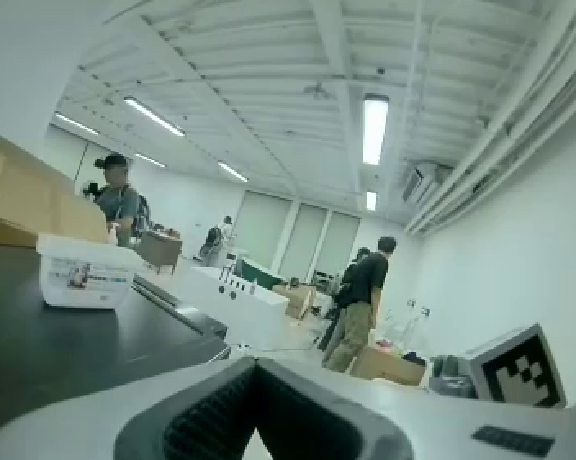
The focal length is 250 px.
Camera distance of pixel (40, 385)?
133 mm.
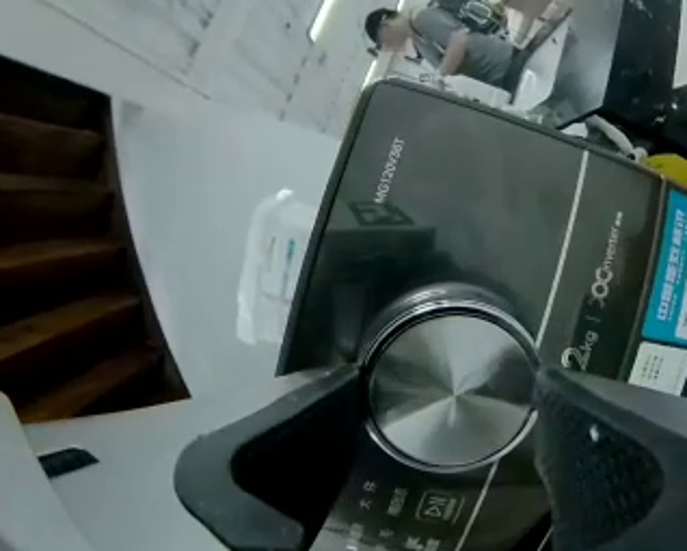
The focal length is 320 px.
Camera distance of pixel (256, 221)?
306 mm.
